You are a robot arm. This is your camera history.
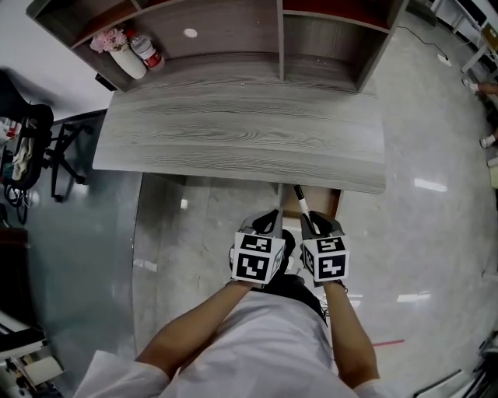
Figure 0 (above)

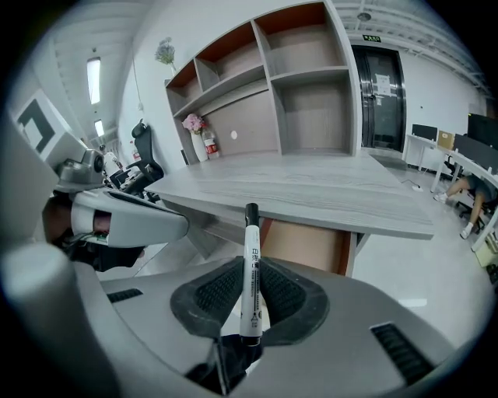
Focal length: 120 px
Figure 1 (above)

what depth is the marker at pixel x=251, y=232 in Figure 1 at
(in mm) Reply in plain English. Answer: The marker at pixel x=251, y=232 in Figure 1 lies at roughly 127 mm from the camera.
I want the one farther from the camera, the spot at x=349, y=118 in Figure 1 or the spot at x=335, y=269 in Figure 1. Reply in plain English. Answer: Comparing how far the spot at x=349, y=118 in Figure 1 and the spot at x=335, y=269 in Figure 1 are from the camera, the farther is the spot at x=349, y=118 in Figure 1.
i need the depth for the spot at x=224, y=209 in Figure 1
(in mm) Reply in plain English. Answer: The distance between the camera and the spot at x=224, y=209 in Figure 1 comes out to 201 mm.
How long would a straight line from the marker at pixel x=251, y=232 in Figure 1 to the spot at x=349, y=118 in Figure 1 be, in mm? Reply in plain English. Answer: The marker at pixel x=251, y=232 in Figure 1 and the spot at x=349, y=118 in Figure 1 sit about 486 mm from each other.
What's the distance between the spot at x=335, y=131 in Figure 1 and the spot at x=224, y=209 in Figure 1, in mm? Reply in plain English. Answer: The distance separating the spot at x=335, y=131 in Figure 1 and the spot at x=224, y=209 in Figure 1 is roughly 504 mm.
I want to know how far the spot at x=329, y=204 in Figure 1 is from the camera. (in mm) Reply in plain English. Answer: Looking through the camera, the spot at x=329, y=204 in Figure 1 is about 141 mm away.
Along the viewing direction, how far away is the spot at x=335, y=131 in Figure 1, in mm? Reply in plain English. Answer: The distance between the lens and the spot at x=335, y=131 in Figure 1 is 370 mm.
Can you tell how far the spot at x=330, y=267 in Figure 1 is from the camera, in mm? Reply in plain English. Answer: The estimated depth of the spot at x=330, y=267 in Figure 1 from the camera is 186 mm.
